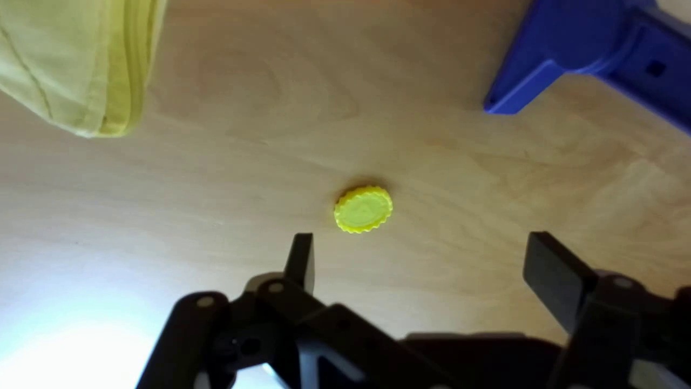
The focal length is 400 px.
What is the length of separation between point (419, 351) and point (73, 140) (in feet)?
0.46

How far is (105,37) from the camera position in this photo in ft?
0.28

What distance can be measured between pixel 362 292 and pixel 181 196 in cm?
15.2

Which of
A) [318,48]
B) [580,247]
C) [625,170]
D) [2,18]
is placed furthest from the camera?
[580,247]

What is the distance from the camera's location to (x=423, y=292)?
1.006ft

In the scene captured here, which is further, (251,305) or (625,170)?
(625,170)

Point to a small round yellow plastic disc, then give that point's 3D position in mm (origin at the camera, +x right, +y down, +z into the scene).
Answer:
[364,209], at (8, 7, 209)

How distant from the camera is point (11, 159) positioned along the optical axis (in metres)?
0.14

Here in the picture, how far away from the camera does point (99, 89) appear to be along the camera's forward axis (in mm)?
95

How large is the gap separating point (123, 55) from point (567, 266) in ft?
0.46

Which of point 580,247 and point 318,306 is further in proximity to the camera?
point 580,247

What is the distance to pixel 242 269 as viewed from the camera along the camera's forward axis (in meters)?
0.23

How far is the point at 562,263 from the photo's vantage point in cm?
13.2

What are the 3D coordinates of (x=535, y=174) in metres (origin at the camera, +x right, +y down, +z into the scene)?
(0.112, -0.014, 0.237)

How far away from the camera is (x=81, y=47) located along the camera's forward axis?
0.09m

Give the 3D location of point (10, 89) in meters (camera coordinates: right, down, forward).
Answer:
(-0.081, -0.026, 0.095)

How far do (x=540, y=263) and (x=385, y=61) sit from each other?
0.317 ft

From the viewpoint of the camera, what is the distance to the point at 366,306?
29.9 centimetres
